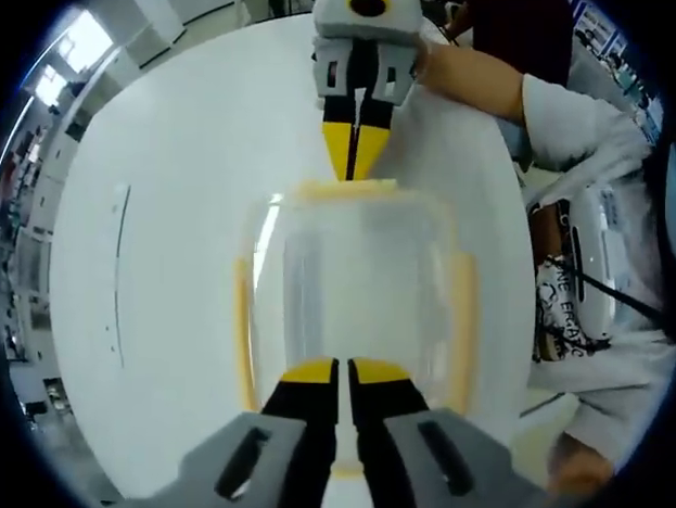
Question: is the point at (225, 278) further away than 100 mm from cam
Yes or no?
Answer: yes

Question: From the camera's point of view, is the point at (328, 125) more than 70 mm away? Yes or no?
Answer: yes

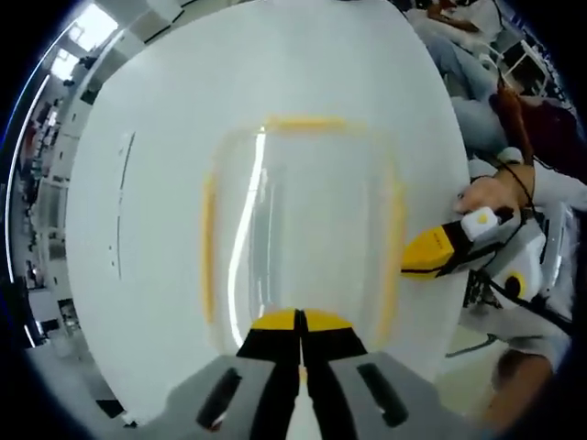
Question: is the point at (337, 170) further away than 500 mm from cam
Yes or no?
Answer: no

Question: From the camera's point of view, is the point at (213, 213) more than 120 mm away? Yes or no?
Answer: yes

